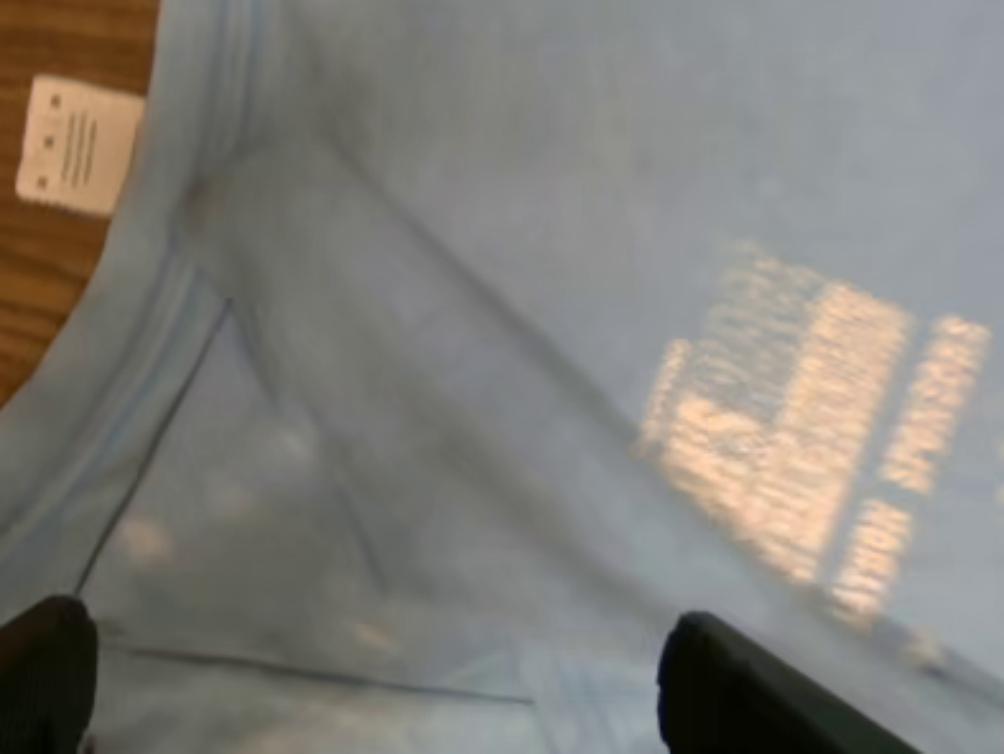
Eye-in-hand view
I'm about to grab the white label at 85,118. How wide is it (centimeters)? 2.3 cm
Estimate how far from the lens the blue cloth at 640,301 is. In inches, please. 7.7 in
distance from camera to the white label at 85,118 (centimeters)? 17.8 cm
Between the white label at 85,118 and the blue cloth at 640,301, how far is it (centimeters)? 13.2 cm
